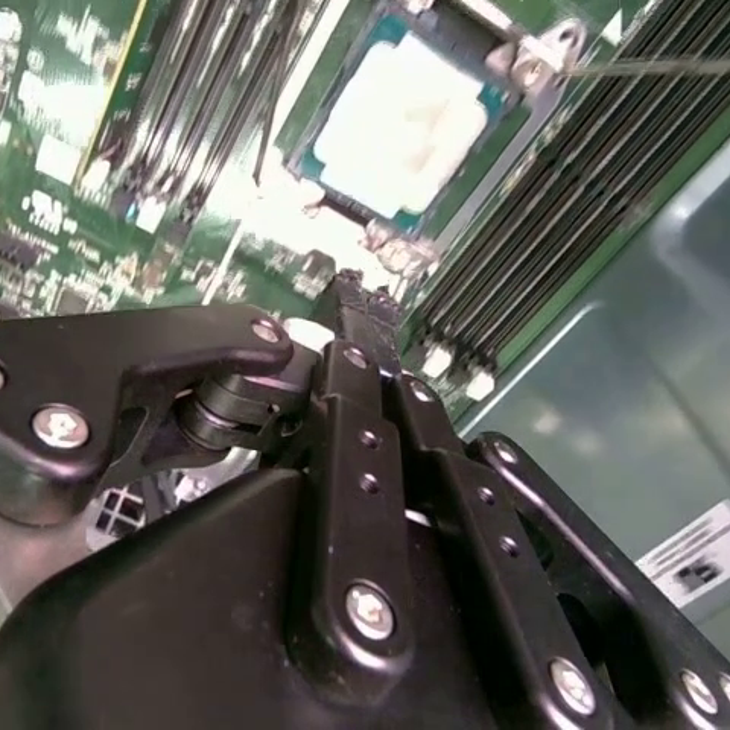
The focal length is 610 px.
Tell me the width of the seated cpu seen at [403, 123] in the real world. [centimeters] 4.3 cm.
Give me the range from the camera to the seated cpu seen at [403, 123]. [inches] 7.3 in.
